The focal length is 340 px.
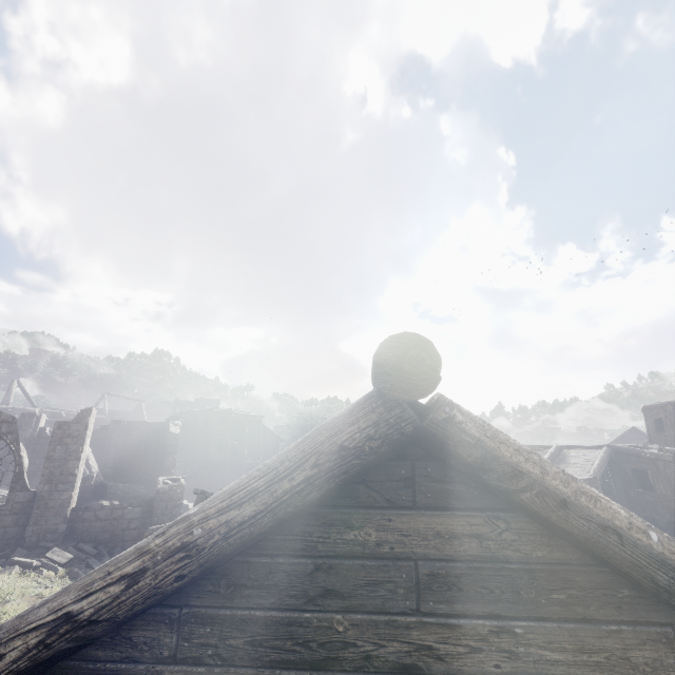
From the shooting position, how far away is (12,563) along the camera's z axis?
12883 millimetres

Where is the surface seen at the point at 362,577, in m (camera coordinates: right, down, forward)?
(0.16, 1.51, 2.13)

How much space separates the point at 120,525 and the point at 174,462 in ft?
24.6

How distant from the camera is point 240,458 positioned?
4209 cm

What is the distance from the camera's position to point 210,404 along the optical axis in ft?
181

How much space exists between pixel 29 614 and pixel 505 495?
3.11 metres

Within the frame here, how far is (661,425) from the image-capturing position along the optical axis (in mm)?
24719

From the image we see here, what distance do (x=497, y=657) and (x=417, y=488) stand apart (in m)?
1.02

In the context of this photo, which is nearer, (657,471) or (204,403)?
(657,471)

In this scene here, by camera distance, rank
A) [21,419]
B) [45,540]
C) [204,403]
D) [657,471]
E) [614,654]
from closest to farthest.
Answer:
1. [614,654]
2. [45,540]
3. [657,471]
4. [21,419]
5. [204,403]

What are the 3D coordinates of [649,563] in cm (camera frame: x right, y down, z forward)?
(181, 132, 196)

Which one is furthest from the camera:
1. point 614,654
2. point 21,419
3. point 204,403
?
point 204,403

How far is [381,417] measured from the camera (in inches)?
83.9

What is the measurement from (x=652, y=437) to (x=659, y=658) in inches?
1230

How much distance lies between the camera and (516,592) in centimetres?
207

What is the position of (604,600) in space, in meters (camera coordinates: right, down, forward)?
(1.62, 1.59, 2.04)

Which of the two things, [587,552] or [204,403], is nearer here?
[587,552]

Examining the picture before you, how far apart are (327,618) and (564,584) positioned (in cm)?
147

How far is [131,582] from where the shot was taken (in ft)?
6.71

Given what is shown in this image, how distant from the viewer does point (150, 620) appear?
2.13 m

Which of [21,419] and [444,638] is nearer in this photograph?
[444,638]

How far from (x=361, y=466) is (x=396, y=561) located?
0.64 meters

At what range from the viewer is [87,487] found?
19469 millimetres
